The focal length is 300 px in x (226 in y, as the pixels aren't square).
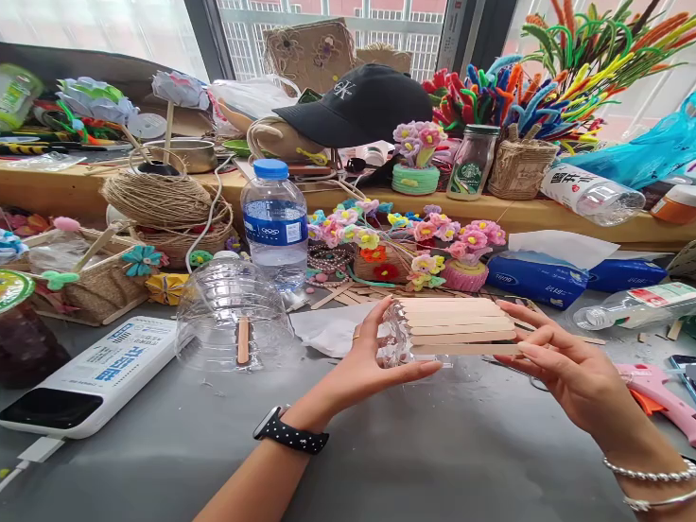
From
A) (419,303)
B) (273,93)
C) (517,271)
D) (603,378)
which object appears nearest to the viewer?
(603,378)

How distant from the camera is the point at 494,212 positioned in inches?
16.94

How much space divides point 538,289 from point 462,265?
0.124m

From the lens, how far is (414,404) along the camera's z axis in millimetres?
276

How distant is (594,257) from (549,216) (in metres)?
0.104

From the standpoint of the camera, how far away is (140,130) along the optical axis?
73.6cm

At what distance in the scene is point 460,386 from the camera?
0.291 meters

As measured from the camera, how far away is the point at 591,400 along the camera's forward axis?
0.167 m

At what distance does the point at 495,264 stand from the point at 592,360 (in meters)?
0.277

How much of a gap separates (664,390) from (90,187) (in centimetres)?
86.4

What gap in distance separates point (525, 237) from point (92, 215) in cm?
73.3

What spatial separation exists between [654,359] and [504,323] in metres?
0.294

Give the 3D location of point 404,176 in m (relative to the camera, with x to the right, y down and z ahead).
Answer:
(0.085, -0.161, 0.449)

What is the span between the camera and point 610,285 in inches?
17.03

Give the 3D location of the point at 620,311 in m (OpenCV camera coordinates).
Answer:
(0.365, 0.088, 0.348)

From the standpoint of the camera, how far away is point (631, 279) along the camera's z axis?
418 millimetres

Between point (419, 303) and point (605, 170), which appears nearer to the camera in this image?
point (419, 303)

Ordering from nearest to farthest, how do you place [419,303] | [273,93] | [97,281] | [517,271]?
[419,303] → [97,281] → [517,271] → [273,93]

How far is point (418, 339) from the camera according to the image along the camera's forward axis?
0.725 feet

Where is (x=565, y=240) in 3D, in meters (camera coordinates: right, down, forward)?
(0.308, -0.040, 0.394)

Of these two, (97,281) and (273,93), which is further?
(273,93)

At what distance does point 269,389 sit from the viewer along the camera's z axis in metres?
0.302
